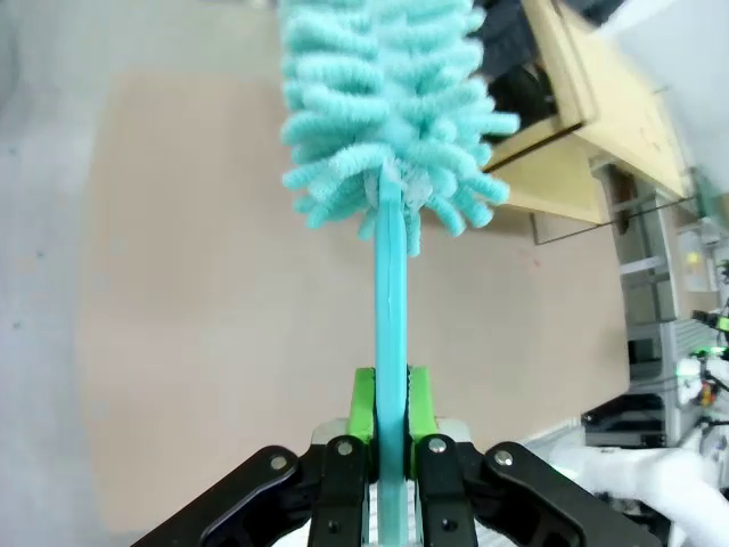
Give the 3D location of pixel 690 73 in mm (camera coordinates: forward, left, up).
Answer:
(1615, -1865, 1181)

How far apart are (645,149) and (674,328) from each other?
1636mm

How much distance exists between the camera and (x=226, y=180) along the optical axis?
0.517 meters

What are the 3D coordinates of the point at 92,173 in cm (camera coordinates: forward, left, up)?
(42.9, 34.3, 13.3)

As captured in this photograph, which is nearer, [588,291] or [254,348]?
[254,348]

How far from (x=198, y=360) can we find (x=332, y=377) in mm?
180

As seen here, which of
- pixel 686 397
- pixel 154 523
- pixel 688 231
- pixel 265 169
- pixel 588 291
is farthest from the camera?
pixel 688 231

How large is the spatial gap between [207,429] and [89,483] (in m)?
0.174

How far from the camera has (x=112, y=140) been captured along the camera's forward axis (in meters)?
0.445

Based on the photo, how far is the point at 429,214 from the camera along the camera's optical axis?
679 mm

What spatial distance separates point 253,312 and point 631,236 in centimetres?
356.1

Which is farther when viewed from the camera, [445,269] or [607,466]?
[607,466]

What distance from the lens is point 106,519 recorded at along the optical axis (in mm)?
369

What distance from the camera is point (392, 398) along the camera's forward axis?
12.1 centimetres

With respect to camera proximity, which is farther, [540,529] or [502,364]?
[502,364]

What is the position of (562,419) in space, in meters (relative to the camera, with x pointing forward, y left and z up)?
(0.780, -0.419, -0.299)

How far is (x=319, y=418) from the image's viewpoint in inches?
20.81

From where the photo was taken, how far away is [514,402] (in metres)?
0.712

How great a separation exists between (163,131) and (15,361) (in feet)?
1.186

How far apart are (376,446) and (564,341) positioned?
82.0 centimetres

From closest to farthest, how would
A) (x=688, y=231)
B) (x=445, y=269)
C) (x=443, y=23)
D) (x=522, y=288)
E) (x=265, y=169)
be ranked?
(x=443, y=23) → (x=265, y=169) → (x=445, y=269) → (x=522, y=288) → (x=688, y=231)

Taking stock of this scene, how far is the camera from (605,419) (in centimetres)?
206.6

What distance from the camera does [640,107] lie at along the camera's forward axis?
46.1 cm
